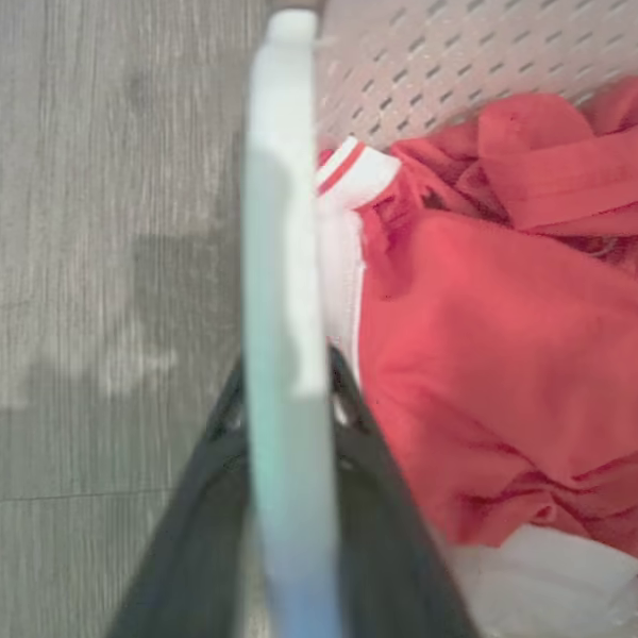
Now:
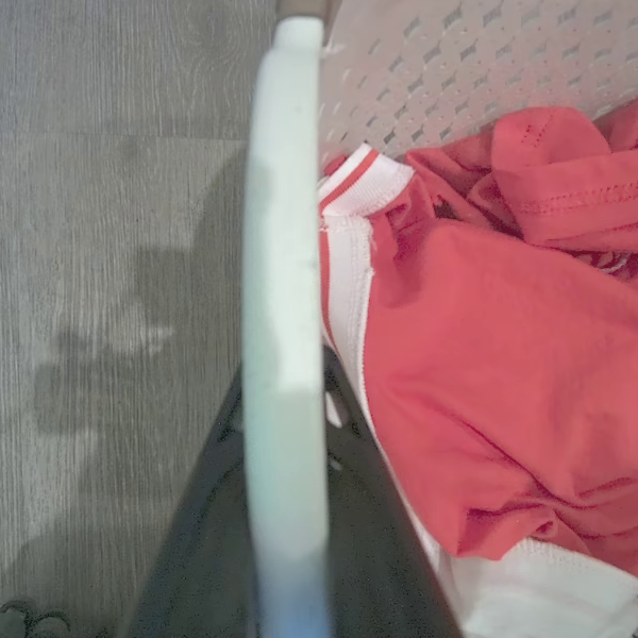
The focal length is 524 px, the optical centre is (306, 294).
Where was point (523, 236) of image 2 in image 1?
moved
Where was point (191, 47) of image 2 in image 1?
[219, 338]
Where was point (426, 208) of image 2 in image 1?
moved
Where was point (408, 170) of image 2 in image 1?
moved
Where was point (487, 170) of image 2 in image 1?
moved
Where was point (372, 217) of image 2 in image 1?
moved
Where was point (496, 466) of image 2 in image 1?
moved
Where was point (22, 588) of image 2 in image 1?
out of view
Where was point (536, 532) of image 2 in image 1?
moved
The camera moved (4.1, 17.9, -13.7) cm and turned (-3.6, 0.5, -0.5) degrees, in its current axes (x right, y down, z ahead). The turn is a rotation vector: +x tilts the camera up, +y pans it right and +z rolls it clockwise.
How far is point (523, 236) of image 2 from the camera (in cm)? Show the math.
Same point in image 1: it moved, so can't triangulate
Depth by eye ~ 18.1 cm
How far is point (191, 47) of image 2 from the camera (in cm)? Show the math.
Same point in image 1: (219, 338)
Lens distortion: small
Corrected for the turn = (219, 338) rotated by (3.6, -0.5, 0.5) degrees = (214, 304)
Disparity in y = 304 - 47 = 257 px
Pixels from centre = 304 - 294 = 10 px
Depth = (focal length * move down - pixels from centre * move ahead) / disparity = (524 * 17.9 - 10 * (-13.7)) / 257 = (9379.6 - (-137)) / 257 = 9516.6 / 257 = 37.0 cm
